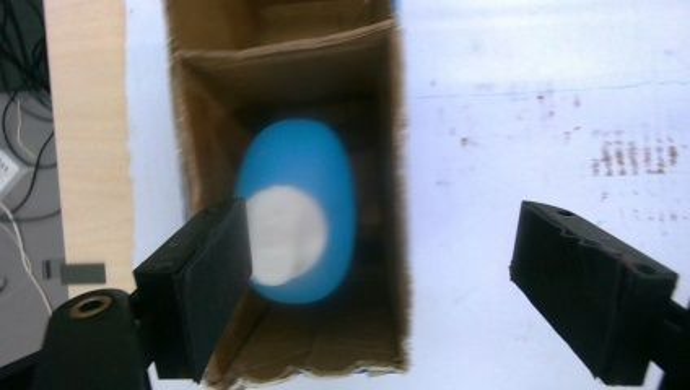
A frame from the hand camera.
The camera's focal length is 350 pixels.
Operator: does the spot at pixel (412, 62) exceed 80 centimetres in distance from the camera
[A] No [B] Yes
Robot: A
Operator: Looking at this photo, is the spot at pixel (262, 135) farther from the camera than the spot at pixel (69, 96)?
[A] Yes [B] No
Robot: B
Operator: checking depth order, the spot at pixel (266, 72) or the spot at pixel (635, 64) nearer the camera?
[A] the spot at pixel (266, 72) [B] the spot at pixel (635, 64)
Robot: A
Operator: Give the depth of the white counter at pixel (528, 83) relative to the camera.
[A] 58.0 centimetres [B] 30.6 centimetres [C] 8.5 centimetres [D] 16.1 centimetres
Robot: B
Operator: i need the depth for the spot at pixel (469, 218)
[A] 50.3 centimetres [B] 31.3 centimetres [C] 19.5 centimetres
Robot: B
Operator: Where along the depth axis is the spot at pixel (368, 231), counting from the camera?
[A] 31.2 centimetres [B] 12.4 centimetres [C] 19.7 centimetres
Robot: A
